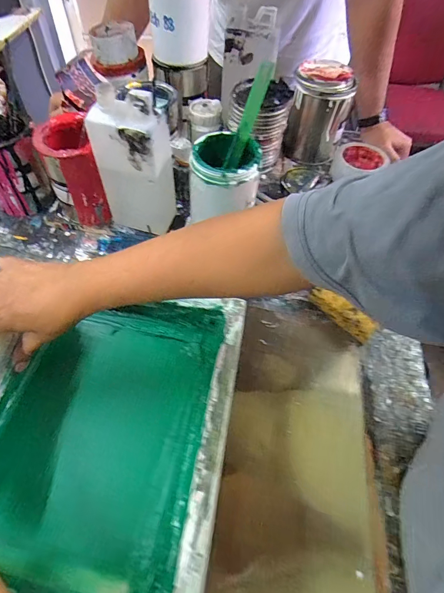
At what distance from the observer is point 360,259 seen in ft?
0.881

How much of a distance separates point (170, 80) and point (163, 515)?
675 mm

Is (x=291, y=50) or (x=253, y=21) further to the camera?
(x=291, y=50)

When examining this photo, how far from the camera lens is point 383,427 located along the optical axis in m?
0.441

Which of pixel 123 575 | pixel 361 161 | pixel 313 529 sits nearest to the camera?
pixel 123 575

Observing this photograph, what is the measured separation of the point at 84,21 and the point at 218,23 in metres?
1.306

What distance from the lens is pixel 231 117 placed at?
22.80 inches

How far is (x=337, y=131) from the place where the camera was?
2.151ft

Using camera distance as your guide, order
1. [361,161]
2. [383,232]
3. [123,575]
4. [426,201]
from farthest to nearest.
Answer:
[361,161] > [123,575] > [383,232] > [426,201]

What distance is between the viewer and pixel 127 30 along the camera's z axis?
58.4 cm

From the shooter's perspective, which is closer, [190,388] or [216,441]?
[216,441]

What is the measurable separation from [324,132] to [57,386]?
63.2 centimetres

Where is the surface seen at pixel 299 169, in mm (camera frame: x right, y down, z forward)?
(150, -253, 672)

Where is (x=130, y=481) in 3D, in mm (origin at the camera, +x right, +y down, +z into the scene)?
(-100, 195, 385)

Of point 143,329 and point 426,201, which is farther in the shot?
point 143,329

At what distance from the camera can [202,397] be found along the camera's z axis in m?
0.437

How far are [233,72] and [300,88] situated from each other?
0.139 meters

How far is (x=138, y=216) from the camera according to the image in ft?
1.754

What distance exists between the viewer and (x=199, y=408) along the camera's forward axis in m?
0.430

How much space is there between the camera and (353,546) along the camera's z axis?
54.7 cm

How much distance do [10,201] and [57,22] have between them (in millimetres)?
1587

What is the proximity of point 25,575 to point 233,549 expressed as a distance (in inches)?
11.26

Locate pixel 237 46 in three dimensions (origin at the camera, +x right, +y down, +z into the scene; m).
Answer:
(0.027, -0.456, 0.587)
